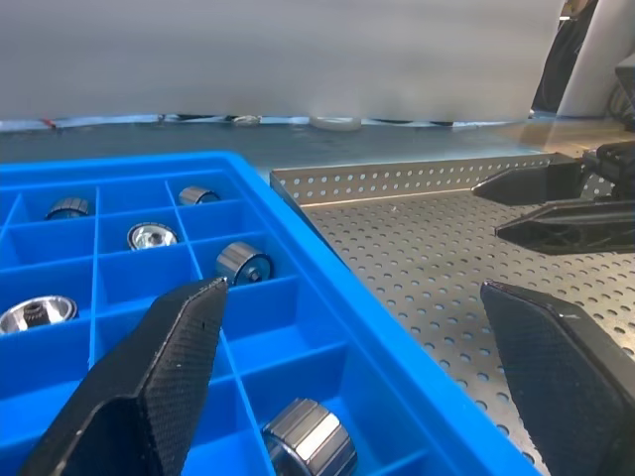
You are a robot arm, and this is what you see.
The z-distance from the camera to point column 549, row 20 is 0.777 m.
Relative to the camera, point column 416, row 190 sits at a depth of 0.452 m.
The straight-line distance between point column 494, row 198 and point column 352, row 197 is 0.170 m.
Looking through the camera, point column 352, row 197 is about 0.424 m away.
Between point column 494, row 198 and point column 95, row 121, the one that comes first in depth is point column 494, row 198.
